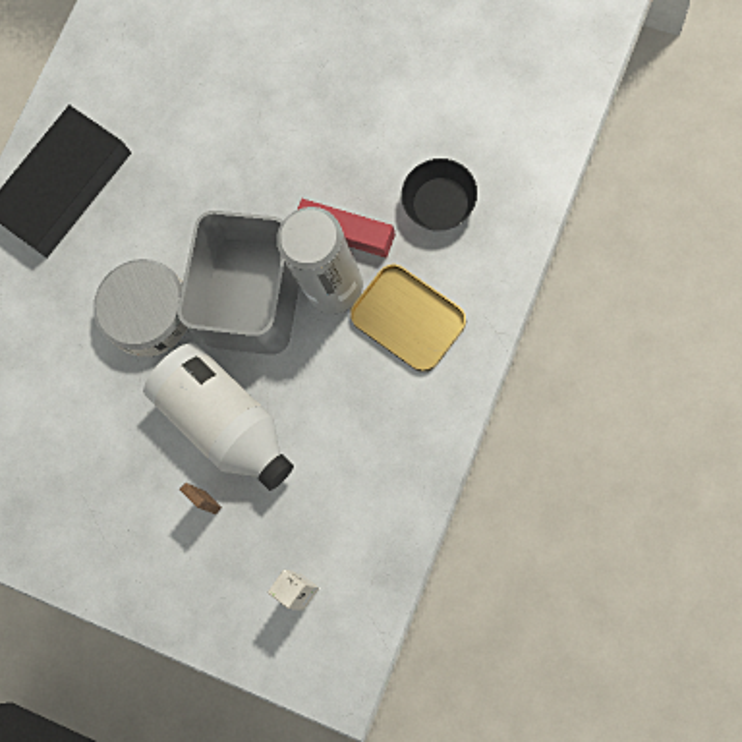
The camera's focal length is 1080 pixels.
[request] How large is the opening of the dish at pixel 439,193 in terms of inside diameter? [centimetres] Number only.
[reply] 7
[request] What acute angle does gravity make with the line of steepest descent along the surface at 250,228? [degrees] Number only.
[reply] 0
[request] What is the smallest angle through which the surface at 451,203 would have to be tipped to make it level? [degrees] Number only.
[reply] 0
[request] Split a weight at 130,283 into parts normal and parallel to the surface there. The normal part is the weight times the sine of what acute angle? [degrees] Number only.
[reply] 90
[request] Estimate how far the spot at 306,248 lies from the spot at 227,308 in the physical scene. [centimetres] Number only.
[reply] 16
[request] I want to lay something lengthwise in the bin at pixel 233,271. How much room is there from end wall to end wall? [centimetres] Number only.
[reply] 10
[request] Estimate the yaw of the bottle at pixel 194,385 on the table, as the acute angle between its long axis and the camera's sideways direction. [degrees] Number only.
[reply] 44
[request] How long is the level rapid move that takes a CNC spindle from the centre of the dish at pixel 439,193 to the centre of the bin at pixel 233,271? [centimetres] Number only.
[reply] 19
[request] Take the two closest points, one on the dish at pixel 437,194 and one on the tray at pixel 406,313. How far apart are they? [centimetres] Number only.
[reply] 4
